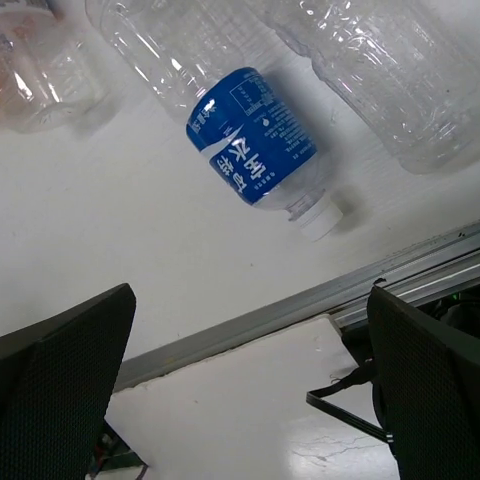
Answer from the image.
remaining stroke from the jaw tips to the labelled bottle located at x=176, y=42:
21.5 cm
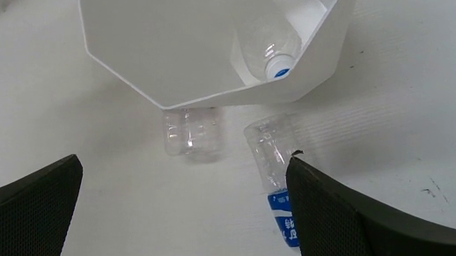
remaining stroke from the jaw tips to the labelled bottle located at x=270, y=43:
32.3 cm
